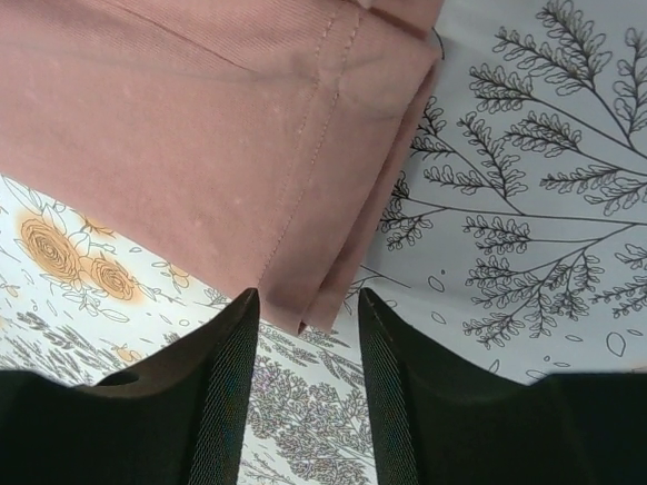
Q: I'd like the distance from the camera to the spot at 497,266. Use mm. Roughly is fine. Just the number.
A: 136
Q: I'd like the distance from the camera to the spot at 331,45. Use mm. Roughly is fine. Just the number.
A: 107
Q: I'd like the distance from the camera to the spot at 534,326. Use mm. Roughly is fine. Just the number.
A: 144
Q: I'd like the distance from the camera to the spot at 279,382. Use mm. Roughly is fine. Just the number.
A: 217
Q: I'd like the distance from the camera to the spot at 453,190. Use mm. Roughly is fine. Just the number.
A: 128
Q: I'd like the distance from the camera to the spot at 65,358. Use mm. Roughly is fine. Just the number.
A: 305
